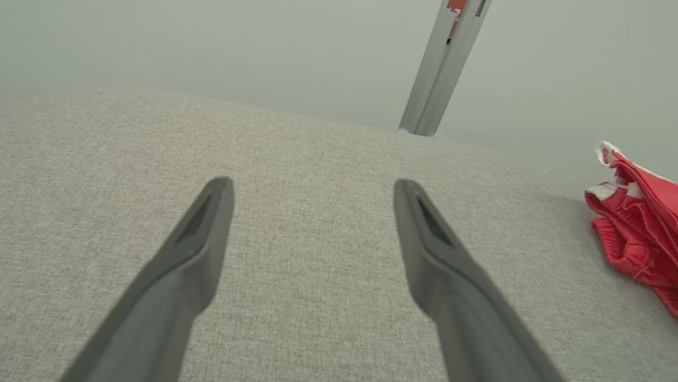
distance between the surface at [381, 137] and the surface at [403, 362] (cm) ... 26
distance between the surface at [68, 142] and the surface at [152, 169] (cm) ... 8
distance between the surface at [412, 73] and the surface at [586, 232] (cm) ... 45
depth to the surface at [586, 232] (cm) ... 36
